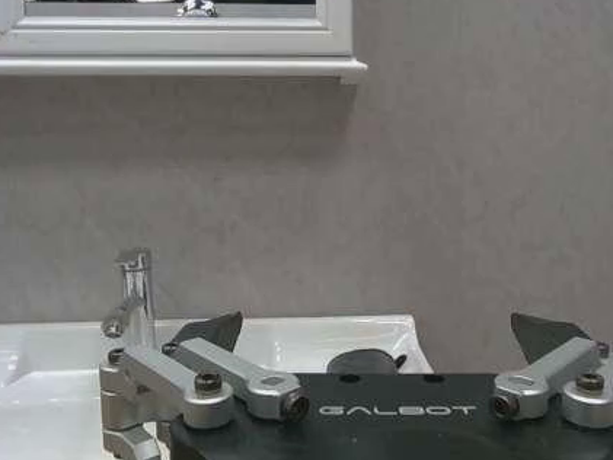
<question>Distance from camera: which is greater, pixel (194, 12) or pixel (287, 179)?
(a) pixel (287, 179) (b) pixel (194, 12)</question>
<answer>a</answer>
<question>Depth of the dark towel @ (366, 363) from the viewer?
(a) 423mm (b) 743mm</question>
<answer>b</answer>
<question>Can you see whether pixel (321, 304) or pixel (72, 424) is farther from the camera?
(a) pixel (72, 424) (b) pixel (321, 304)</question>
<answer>b</answer>
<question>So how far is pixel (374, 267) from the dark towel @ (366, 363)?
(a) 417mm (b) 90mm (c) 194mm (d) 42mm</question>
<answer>c</answer>
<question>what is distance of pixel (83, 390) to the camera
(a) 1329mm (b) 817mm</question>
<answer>b</answer>
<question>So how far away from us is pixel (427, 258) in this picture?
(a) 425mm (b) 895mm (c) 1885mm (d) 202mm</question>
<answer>b</answer>
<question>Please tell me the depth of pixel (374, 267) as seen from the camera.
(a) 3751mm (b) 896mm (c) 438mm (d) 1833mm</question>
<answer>b</answer>
